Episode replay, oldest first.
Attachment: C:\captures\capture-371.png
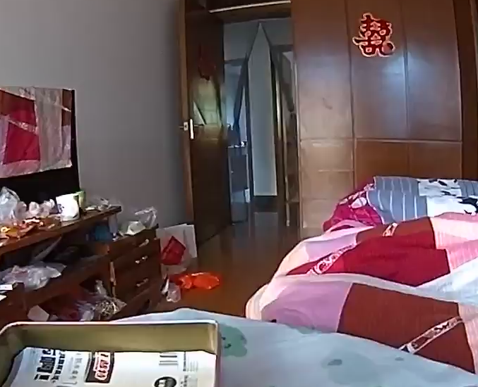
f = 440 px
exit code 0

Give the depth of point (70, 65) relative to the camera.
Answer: Approximately 2.15 m.
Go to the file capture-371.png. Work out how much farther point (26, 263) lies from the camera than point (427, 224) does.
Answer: 0.67 m.
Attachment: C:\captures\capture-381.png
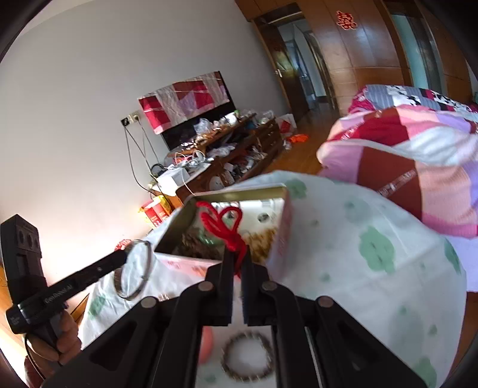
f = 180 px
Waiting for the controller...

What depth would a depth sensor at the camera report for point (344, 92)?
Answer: It's 2.02 m away.
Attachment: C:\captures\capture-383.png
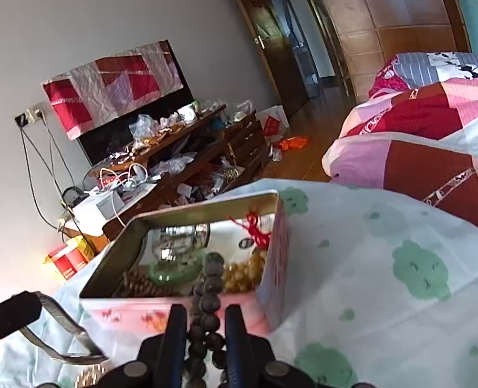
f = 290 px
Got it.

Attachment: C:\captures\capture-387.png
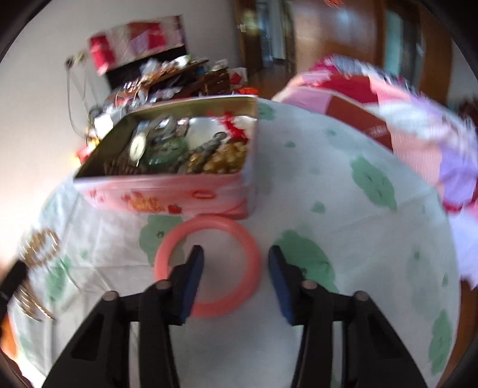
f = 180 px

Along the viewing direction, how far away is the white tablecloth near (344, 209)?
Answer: It's roughly 0.14 m from the lens.
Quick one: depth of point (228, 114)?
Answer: Estimated at 0.22 m.
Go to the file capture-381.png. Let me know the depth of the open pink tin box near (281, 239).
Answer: Approximately 0.21 m.
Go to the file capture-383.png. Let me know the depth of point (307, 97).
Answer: Roughly 3.71 m from the viewpoint.
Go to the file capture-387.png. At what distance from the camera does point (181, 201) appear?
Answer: Around 0.14 m.
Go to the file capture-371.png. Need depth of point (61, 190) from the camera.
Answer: Point (61, 190) sits about 1.88 m away.
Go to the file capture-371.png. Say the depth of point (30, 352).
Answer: The depth is 0.35 m.
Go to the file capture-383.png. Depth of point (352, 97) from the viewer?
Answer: Somewhere near 3.23 m.
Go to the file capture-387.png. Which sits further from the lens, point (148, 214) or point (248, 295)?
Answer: I'd go with point (148, 214).
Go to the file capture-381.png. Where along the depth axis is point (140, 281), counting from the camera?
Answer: It's 0.29 m away.
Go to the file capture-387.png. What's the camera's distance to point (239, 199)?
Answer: I'd estimate 0.13 m.
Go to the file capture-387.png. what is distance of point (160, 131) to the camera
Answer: 0.19 m or so.
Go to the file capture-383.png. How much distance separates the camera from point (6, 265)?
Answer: 1.09 m or so.
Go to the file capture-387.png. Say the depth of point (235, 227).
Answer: Roughly 0.14 m from the viewpoint.
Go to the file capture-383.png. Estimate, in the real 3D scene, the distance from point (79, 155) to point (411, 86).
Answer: About 1.64 m, straight-line.
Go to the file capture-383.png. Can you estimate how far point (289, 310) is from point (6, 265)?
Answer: Best guess: 1.49 m.
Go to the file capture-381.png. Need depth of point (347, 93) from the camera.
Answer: The depth is 1.99 m.
